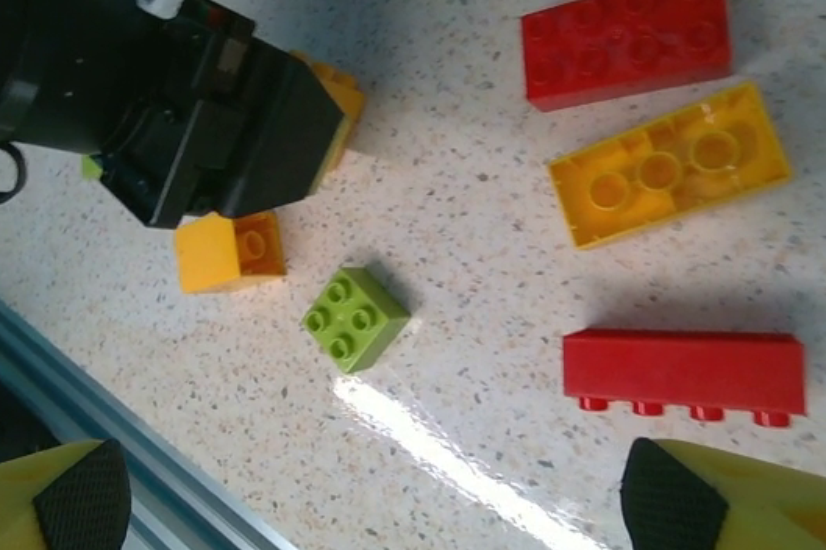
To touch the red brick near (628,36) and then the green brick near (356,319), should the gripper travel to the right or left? Left.
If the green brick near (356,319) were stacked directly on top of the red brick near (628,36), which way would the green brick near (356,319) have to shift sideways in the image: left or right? Right.
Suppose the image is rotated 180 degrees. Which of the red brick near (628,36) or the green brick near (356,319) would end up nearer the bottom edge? The red brick.
